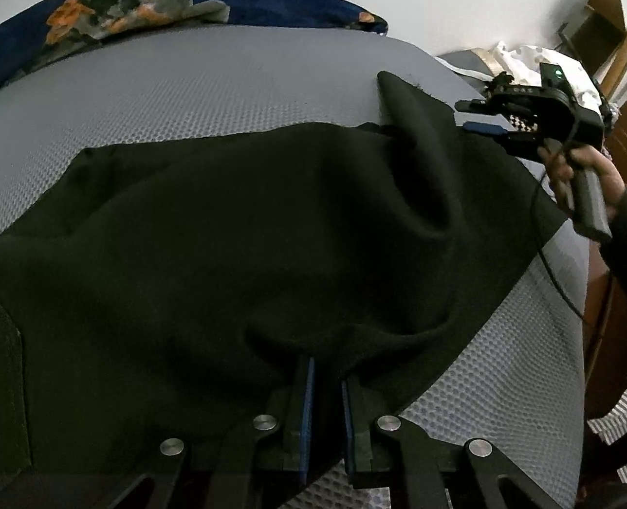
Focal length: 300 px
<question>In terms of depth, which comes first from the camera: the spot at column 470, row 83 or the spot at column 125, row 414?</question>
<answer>the spot at column 125, row 414</answer>
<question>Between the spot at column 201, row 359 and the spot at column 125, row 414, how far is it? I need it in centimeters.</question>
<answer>around 4.5 cm</answer>
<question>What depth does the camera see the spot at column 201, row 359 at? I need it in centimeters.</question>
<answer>around 11.5 cm</answer>
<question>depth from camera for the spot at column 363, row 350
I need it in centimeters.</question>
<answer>around 12.3 cm</answer>
